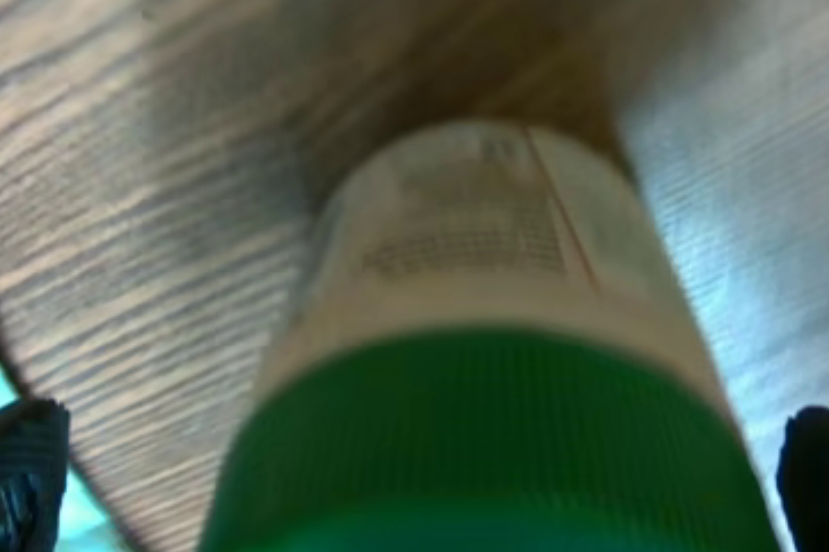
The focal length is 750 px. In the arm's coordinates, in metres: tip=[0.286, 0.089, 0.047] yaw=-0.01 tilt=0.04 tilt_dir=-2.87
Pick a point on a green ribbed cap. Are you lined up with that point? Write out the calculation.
Green ribbed cap: pixel (488, 456)
Spot straight below the gripper: (439, 226)
Error right in the picture ≈ 0.007 m
Error up in the picture ≈ 0.023 m, ignoring height (the point only appears below the landing spot because of the viewpoint)
Picture right, in the arm's axes = (cos(yaw), sin(yaw)) = (cos(-0.01), sin(-0.01)) = (1.000, -0.010)
Picture up, in the arm's axes = (-sin(yaw), cos(yaw)) = (0.010, 1.000)
Move = error right · picture right + error up · picture up = 0.007 · (1.000, -0.010) + 0.023 · (0.010, 1.000) = (0.007, 0.023) m
Goal = tip + move = (0.286, 0.089) + (0.007, 0.023) = (0.293, 0.112) m
Distance to move = √(0.007² + 0.023²) = 0.024 m
Lined up (within 0.02 m)? 0.024 ≥ 0.02, so no
